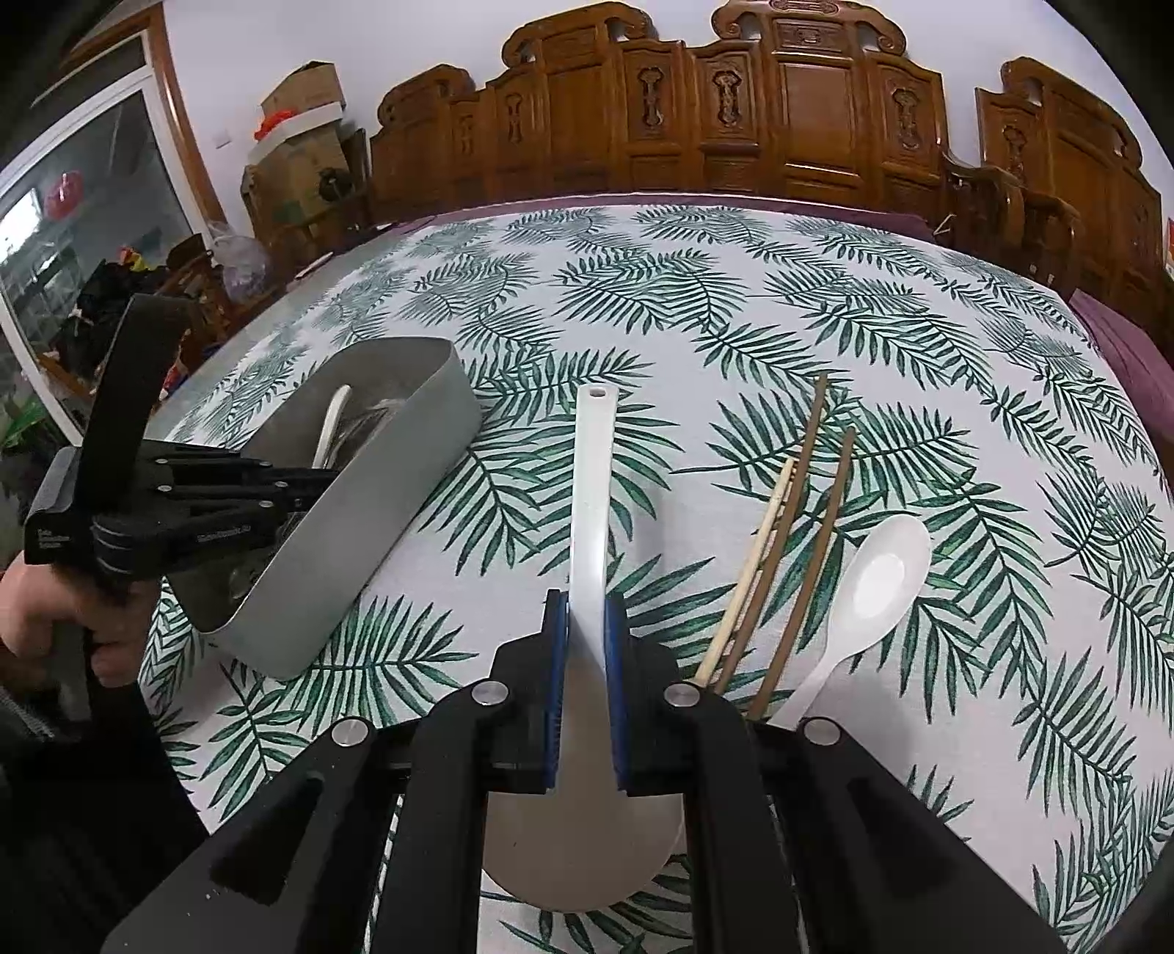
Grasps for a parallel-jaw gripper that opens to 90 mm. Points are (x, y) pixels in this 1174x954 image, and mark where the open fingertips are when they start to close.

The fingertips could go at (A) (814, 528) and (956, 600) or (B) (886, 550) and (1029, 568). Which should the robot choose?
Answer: A

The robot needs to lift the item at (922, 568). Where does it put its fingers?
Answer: [[827, 554], [927, 621]]

